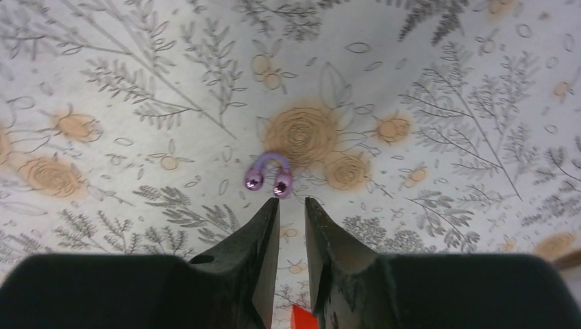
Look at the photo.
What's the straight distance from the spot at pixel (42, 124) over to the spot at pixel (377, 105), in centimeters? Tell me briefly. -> About 18 centimeters apart.
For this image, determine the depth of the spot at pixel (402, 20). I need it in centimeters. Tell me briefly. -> I'd say 14 centimeters.
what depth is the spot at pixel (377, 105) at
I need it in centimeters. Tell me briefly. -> Estimated at 17 centimeters.
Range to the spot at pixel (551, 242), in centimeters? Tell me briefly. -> Approximately 28 centimeters.
